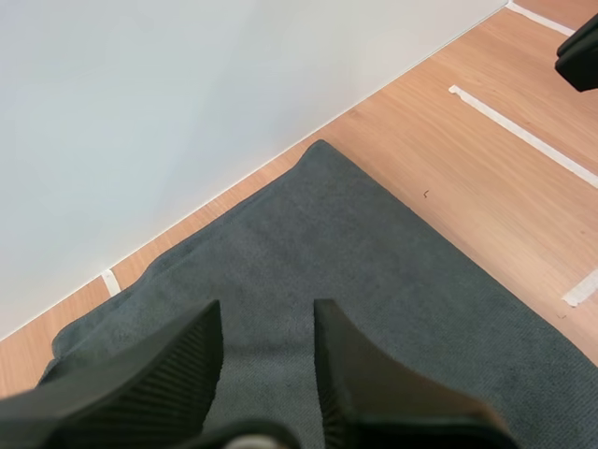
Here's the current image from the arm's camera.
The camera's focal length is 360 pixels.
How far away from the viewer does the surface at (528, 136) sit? ~0.383 meters.
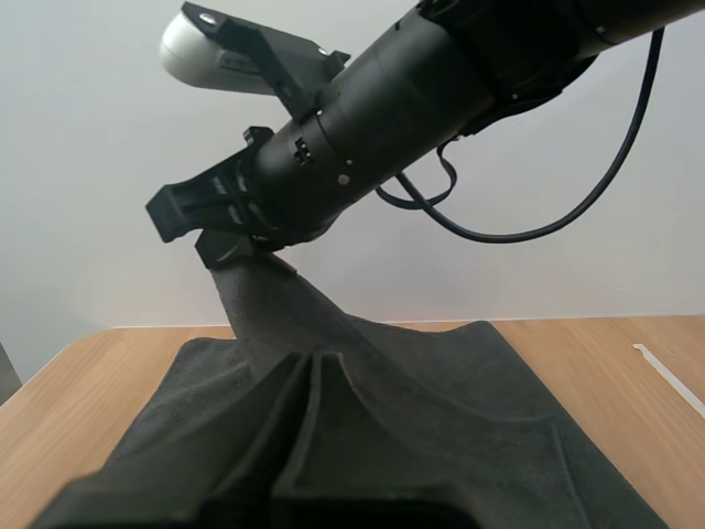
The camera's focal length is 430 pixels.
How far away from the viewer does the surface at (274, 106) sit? ~0.428 meters.
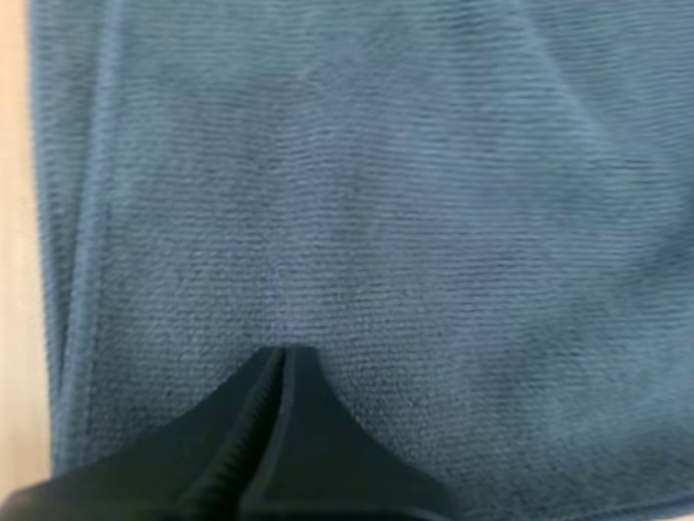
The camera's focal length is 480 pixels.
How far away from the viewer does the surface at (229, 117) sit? ~0.131 meters.
